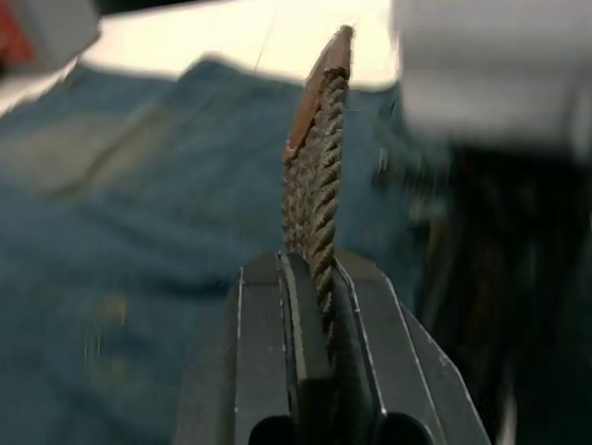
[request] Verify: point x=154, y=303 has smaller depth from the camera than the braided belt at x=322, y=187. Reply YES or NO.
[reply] NO.
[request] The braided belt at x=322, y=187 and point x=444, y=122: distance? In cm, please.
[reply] Straight line: 3.9 cm.
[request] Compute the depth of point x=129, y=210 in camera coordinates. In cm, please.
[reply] It's roughly 30.2 cm from the lens.
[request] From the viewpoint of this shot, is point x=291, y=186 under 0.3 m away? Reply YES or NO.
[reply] YES.
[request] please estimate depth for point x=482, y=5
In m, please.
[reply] I'd estimate 0.092 m.
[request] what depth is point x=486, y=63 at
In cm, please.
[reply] It's roughly 9.5 cm from the lens.
